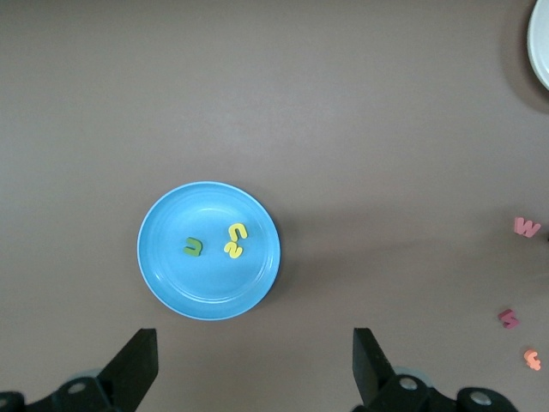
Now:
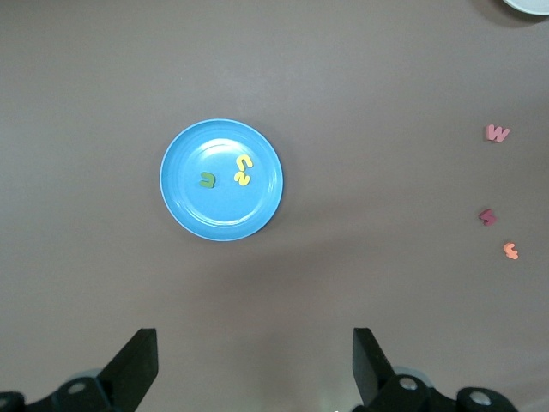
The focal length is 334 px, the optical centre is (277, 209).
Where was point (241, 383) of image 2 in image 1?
out of view
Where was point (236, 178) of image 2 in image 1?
[226, 249]
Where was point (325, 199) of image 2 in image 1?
[326, 281]
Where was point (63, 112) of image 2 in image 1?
[37, 154]
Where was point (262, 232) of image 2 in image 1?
[250, 311]
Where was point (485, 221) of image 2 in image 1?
[506, 324]
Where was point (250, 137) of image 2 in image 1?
[248, 205]
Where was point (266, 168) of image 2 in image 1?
[262, 241]
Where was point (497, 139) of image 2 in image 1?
[526, 234]
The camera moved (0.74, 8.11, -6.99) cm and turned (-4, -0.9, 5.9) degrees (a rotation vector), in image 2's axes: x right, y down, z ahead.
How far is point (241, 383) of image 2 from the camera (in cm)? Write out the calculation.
Match in image 1: out of view, so can't triangulate
Depth by eye ≈ 63.3 cm
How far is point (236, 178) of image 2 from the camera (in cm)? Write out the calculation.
Match in image 1: (226, 249)
Lens distortion: small
With the camera's turn undone = (226, 249) rotated by (4, 0.9, -5.9) degrees = (235, 230)
Shift in y = 230 - 178 = 52 px
Pixels from centre = 230 - 209 = 21 px
Depth = (focal length × move down - pixels from centre × move ahead) / shift = (334 × 8.11 - 21 × (-6.99)) / 52 = (2708.74 - (-146.79)) / 52 = 2855.53 / 52 = 54.9 cm
